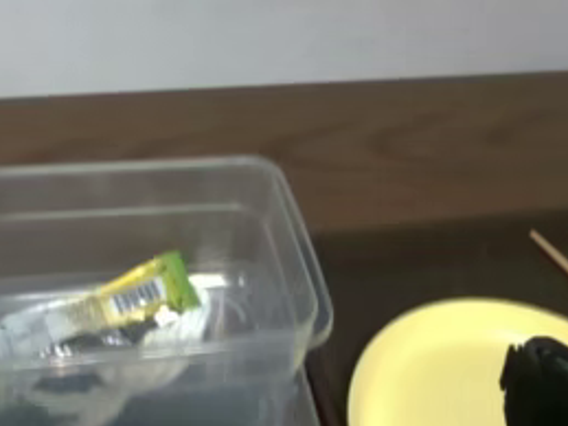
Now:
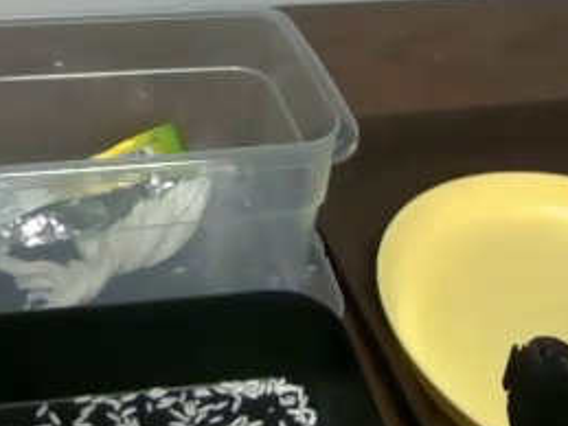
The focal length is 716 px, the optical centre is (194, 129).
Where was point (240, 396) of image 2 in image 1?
out of view
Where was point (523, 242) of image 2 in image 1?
[478, 364]
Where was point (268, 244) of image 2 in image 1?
[256, 394]
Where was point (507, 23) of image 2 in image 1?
[490, 109]
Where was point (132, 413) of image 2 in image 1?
out of view
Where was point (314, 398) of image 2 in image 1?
out of view
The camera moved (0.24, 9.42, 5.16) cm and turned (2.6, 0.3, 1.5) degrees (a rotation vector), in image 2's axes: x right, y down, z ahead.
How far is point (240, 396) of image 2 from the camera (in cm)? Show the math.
In image 1: out of view, so can't triangulate
Depth ≈ 27.7 cm
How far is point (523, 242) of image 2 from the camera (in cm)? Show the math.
In image 1: (478, 364)
Lens distortion: small
Without the rotation = (478, 364) rotated by (-2.6, -0.3, -1.5) degrees = (485, 392)
Shift in y = 392 − 242 = 150 px
Pixels from centre = 392 − 129 = 263 px
Depth = (focal length × move down − pixels from centre × move ahead) / shift = (716 × 9.42 − 263 × 5.16) / 150 = (6744.72 − 1357.08) / 150 = 5387.64 / 150 = 35.9 cm
